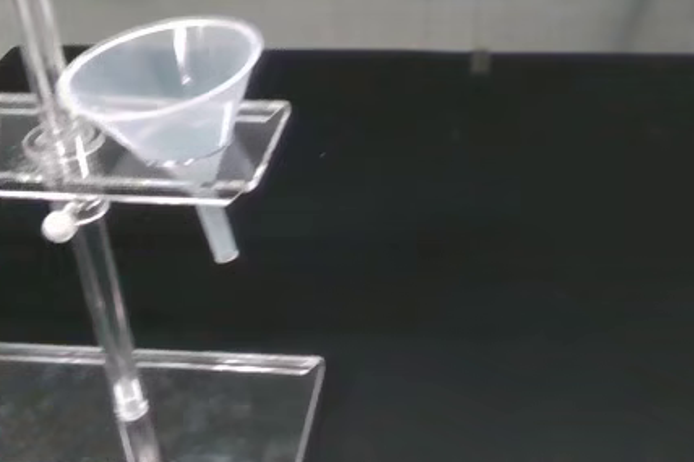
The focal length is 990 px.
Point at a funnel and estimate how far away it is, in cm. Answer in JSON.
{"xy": [169, 93], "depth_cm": 45.0}
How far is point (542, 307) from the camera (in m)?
0.628
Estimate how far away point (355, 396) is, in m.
0.565
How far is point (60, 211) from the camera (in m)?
0.449
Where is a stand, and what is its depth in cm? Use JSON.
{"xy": [109, 414], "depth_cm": 55.4}
